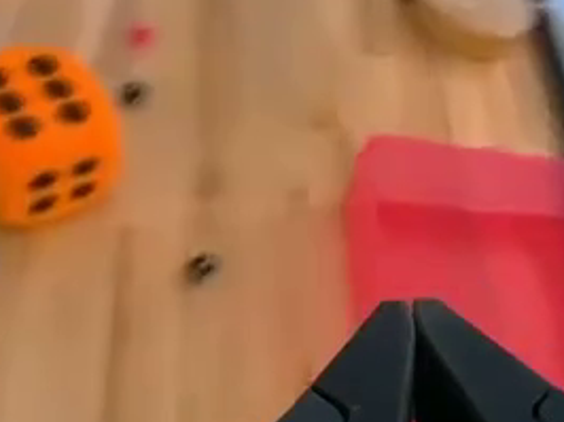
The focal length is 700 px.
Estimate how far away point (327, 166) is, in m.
0.55
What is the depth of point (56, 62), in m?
0.42
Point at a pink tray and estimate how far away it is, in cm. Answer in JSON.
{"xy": [505, 234], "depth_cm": 58.3}
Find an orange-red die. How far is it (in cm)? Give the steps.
Pixel: (26, 98)
Endpoints: (4, 51), (73, 213)
Size in the image = sqrt((73 - 4)^2 + (213 - 51)^2) = 176 px
True size ≈ 10.3 cm
Distance = focal length * true size / size in the image = 700 * 10.3 / 176 = 41.0 cm
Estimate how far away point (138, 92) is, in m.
0.52
